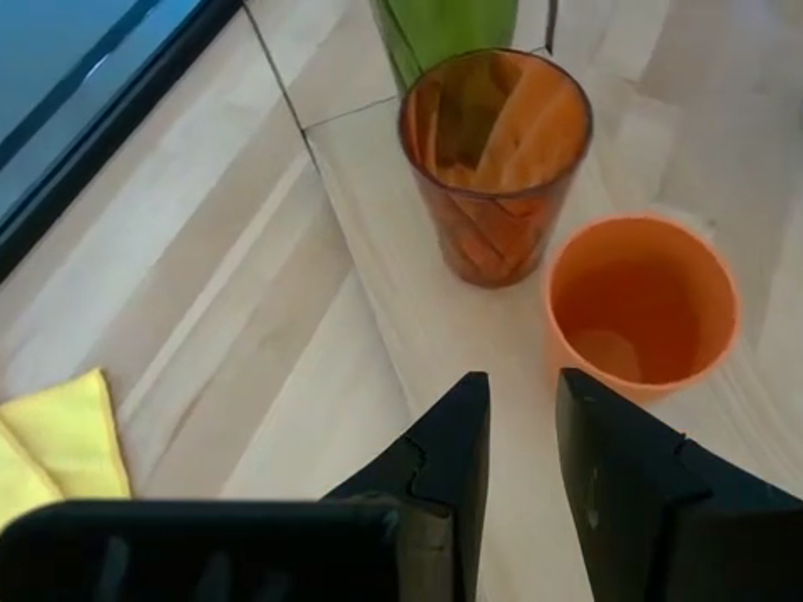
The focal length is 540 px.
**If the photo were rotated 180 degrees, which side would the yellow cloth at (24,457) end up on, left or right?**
Right.

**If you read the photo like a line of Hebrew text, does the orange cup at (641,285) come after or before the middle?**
Before.

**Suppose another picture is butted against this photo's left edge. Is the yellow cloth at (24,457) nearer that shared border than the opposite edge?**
Yes.

